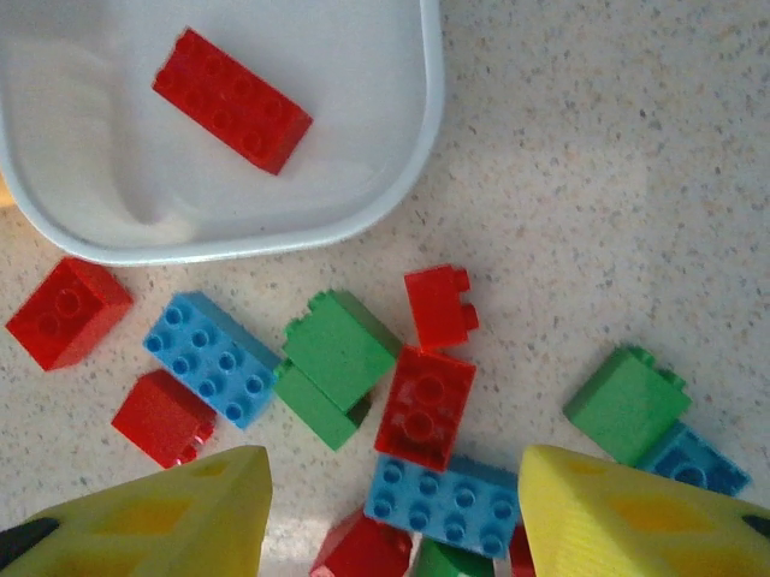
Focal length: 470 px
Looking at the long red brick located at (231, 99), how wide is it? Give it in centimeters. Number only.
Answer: 3.1
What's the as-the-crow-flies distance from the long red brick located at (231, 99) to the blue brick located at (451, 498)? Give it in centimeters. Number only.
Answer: 19.5
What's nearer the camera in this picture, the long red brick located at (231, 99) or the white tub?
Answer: white tub
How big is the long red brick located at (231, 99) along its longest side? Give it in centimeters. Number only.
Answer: 6.5
